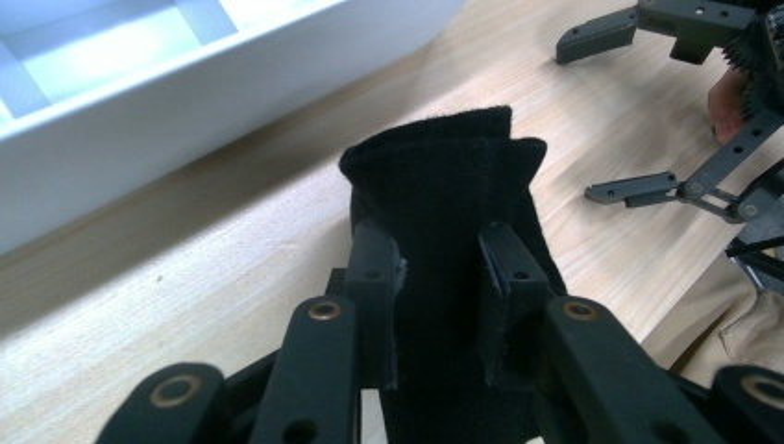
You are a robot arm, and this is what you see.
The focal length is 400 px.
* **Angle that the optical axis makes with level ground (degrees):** 69
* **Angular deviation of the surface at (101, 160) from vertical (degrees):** 4
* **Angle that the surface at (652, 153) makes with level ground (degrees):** 0
